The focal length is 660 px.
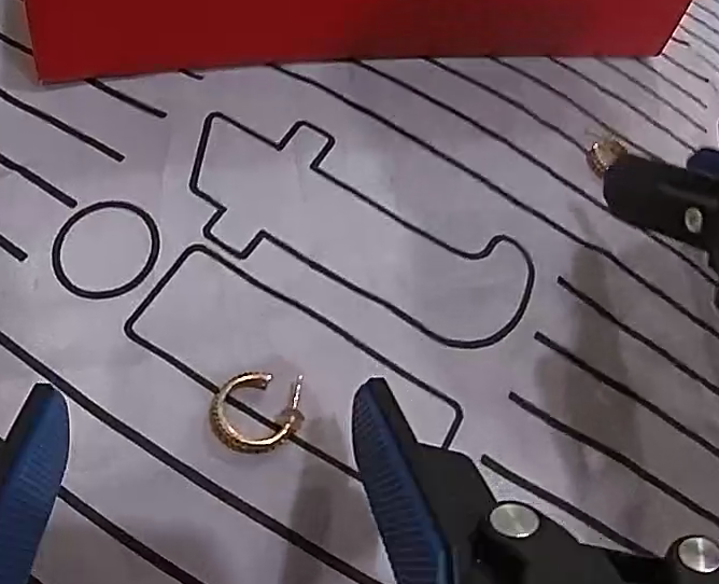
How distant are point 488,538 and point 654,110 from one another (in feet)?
0.660

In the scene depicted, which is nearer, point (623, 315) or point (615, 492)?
point (615, 492)

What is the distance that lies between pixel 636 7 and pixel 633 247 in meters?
0.093

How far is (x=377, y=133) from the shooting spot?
18.4 centimetres

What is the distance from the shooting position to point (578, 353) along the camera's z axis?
6.57 inches

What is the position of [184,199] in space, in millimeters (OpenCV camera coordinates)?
(-43, -23, 157)

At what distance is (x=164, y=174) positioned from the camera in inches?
6.28

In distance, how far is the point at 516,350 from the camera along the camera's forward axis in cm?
16.2

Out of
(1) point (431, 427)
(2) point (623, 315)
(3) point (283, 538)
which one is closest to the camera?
(3) point (283, 538)

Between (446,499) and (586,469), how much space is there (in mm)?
77

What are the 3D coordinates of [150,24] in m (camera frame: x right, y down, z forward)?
(-0.053, -0.071, 0.158)

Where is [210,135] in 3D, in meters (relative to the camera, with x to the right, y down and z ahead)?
(-0.039, -0.041, 0.169)

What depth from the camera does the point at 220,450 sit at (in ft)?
0.433

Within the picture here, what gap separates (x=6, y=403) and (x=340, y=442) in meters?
0.071

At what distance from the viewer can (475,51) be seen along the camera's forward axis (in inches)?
8.28

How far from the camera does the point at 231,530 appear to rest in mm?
125

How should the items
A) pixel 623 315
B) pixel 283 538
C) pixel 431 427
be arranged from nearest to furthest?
pixel 283 538, pixel 431 427, pixel 623 315

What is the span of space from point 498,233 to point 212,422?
0.302 ft

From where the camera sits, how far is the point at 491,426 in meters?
0.151

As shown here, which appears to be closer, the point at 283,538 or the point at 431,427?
the point at 283,538

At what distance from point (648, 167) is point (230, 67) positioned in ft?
0.398

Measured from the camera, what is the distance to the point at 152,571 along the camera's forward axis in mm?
116
